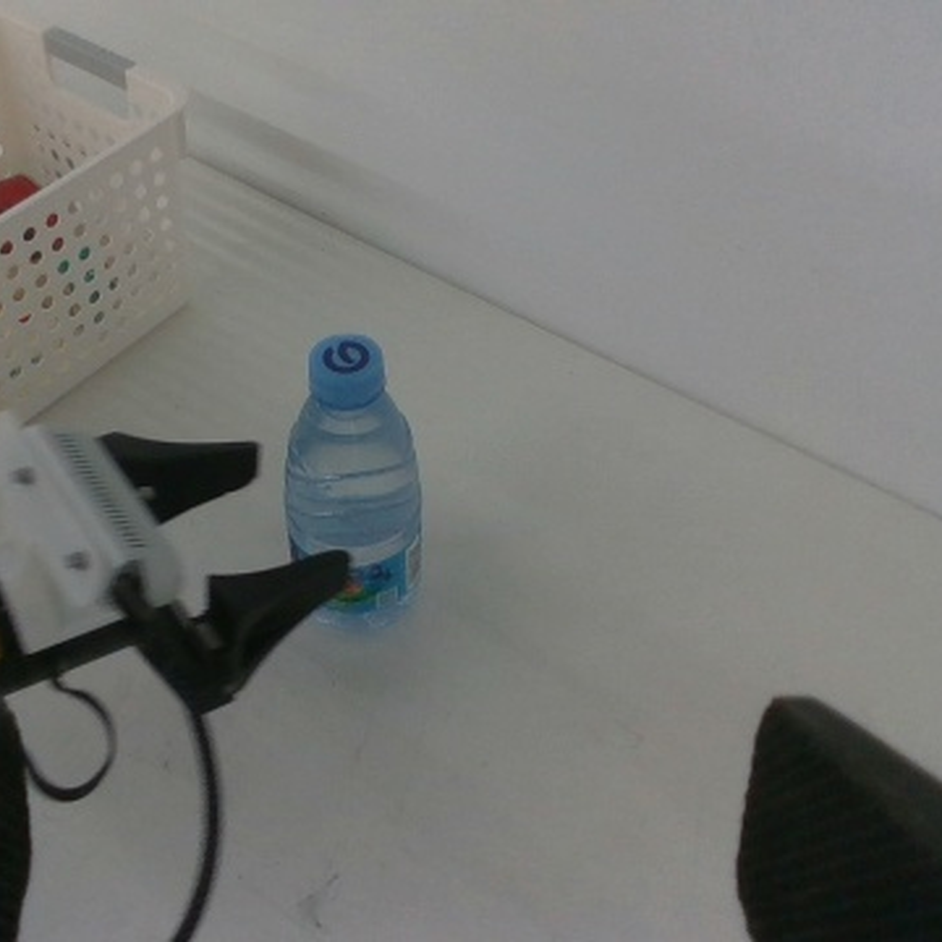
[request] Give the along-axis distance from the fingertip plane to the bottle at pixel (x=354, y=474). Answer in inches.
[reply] 14.6 in
